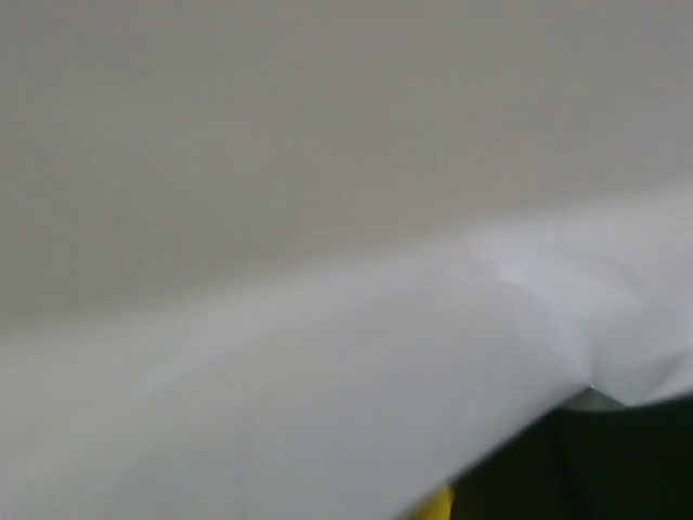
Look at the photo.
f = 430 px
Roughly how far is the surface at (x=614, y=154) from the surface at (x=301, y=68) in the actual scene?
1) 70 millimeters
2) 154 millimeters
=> 2
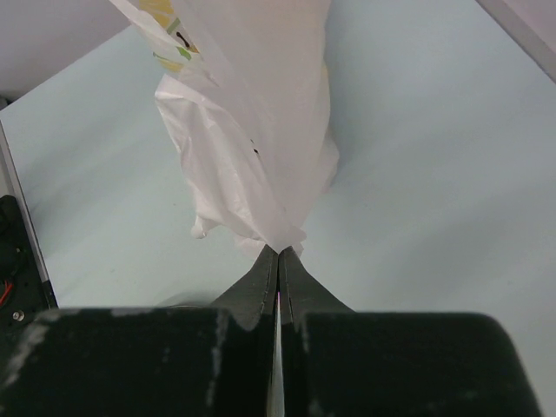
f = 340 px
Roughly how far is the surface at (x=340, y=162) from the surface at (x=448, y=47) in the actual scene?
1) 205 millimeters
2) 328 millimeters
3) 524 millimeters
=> 1
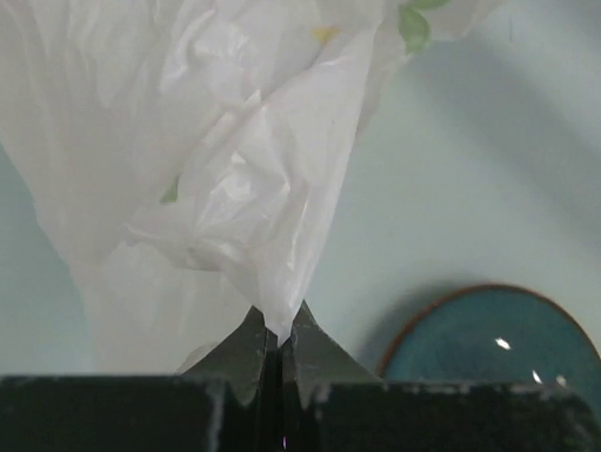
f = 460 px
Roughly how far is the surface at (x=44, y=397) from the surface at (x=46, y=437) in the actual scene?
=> 3 millimeters
